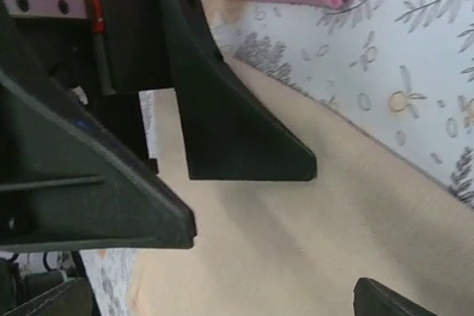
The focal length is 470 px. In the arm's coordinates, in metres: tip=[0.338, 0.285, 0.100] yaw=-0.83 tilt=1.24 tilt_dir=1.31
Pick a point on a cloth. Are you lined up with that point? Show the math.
Cloth: at (244, 314)
Spot straight below the gripper: (385, 281)
Gap right in the picture: about -0.103 m
Gap up in the picture: about -0.025 m
Picture right, in the arm's axes = (cos(yaw), sin(yaw)) = (cos(-0.83), sin(-0.83)) = (0.675, -0.738)
Picture up, in the arm's axes = (-sin(yaw), cos(yaw)) = (0.738, 0.675)
Move = gap right * picture right + gap up * picture up = -0.103 * (0.675, -0.738) + (-0.025) * (0.738, 0.675) = (-0.088, 0.059) m
Target = tip + move = (0.338, 0.285) + (-0.088, 0.059) = (0.250, 0.344) m
Length of the move = sqrt((-0.088)^2 + 0.059^2) = 0.106 m
Lined up (within 0.02 m)? 0.106 >= 0.02, so no
